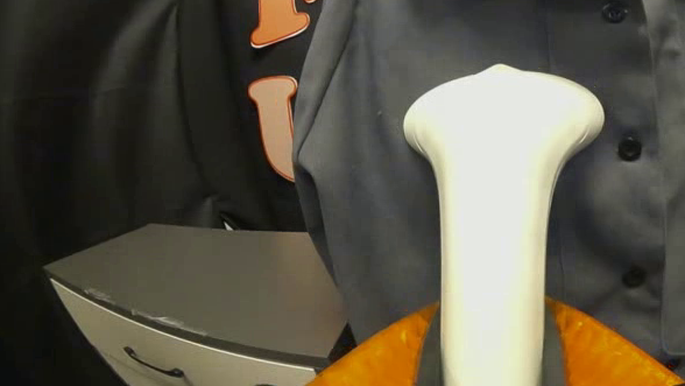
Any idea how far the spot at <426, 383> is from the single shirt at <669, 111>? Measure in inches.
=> 9.9 inches
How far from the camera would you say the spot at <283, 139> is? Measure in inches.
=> 47.0 inches
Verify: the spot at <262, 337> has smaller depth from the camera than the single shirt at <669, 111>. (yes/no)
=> No
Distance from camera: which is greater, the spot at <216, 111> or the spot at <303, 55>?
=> The spot at <216, 111>
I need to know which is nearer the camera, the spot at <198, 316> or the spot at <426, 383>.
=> The spot at <426, 383>
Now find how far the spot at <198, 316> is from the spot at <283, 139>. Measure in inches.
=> 33.8 inches
